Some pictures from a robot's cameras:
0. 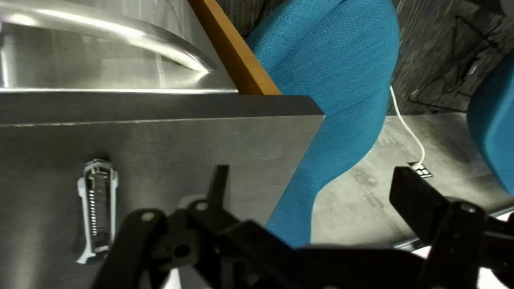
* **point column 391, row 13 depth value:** 859 mm.
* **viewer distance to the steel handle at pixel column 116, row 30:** 266 mm.
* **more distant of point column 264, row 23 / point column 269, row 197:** Point column 264, row 23.
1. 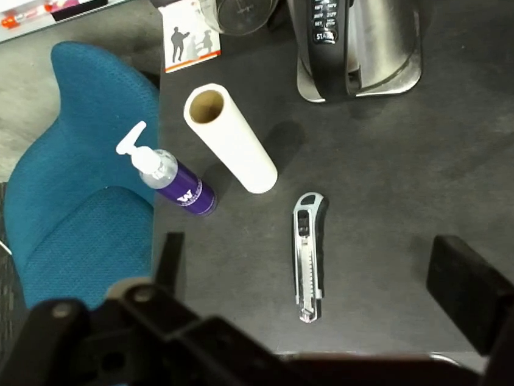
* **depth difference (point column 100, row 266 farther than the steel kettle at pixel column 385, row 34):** 668 mm.
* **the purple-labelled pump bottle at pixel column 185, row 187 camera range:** 573 mm.
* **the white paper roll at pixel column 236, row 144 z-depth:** 510 mm.
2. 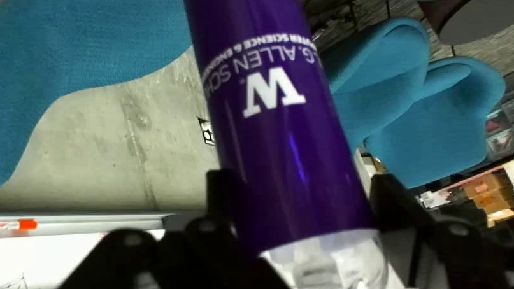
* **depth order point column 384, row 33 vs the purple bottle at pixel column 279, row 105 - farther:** Point column 384, row 33.
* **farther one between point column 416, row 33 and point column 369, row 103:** Point column 369, row 103.
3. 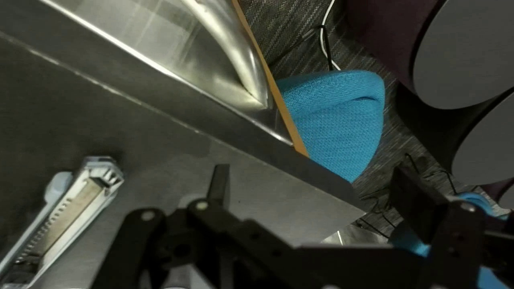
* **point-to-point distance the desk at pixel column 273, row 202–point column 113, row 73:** 153 mm.
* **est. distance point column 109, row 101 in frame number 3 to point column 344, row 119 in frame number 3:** 773 mm.
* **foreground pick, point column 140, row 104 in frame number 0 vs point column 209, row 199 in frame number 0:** Point column 209, row 199 in frame number 0.
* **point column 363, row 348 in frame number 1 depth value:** 536 mm.
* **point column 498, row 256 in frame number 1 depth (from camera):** 524 mm.
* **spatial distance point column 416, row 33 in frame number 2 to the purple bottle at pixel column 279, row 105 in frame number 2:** 1908 mm.
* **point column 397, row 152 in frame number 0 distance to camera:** 1765 mm.
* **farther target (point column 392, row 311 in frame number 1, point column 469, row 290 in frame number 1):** Point column 392, row 311 in frame number 1.
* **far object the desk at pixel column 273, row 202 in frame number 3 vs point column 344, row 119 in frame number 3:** Point column 344, row 119 in frame number 3.
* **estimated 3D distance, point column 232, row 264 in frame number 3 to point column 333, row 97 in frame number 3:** 571 mm.
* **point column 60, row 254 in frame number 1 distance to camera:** 1256 mm.
